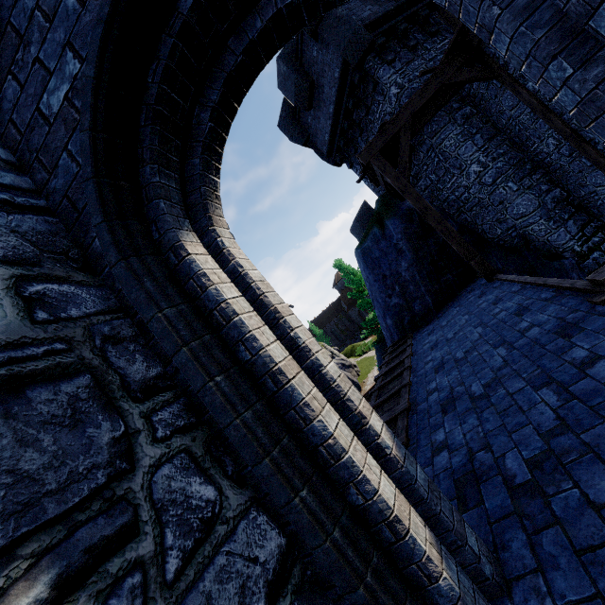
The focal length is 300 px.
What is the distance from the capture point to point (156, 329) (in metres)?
1.39

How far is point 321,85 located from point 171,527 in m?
14.1

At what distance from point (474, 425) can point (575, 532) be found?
1.46 metres

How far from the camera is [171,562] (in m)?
1.17

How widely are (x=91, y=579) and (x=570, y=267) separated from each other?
37.3 ft

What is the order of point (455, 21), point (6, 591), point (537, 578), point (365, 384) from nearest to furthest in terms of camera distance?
point (6, 591), point (537, 578), point (455, 21), point (365, 384)

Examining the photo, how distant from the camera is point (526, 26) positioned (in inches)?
49.6

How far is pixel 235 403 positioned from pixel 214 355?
0.80 ft

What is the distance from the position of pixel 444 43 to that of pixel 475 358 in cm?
1138

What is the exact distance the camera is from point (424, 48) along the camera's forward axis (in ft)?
33.0

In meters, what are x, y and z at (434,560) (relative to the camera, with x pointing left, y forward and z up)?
(-0.57, 1.31, -1.12)

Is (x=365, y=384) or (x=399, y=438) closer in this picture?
(x=399, y=438)

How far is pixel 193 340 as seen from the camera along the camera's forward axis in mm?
1392

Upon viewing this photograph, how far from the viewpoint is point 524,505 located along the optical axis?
6.12 ft

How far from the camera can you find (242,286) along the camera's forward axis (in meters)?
1.86

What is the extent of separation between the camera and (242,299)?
1653 millimetres

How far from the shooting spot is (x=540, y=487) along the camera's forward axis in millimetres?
1891

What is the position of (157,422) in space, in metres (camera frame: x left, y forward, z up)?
(0.73, 1.51, -0.60)

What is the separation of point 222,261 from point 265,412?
0.98 meters

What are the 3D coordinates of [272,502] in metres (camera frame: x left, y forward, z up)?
(0.16, 1.60, -1.06)

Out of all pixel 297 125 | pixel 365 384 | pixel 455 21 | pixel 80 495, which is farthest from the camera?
pixel 365 384

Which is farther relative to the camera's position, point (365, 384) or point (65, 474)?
point (365, 384)

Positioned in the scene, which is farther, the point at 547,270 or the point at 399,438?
the point at 547,270
